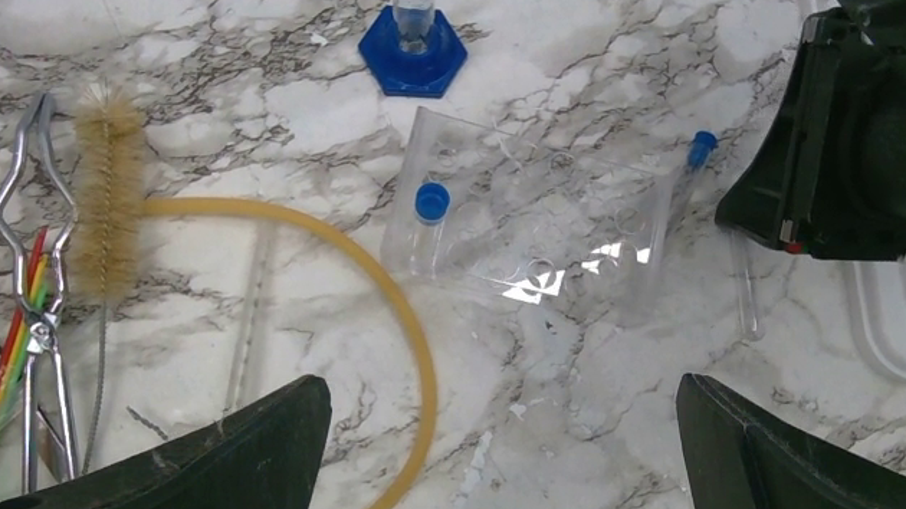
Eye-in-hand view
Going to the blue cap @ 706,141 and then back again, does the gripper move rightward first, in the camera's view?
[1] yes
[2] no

[1]

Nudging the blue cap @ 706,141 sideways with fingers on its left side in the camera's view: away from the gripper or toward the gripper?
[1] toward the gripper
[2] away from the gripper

[2]

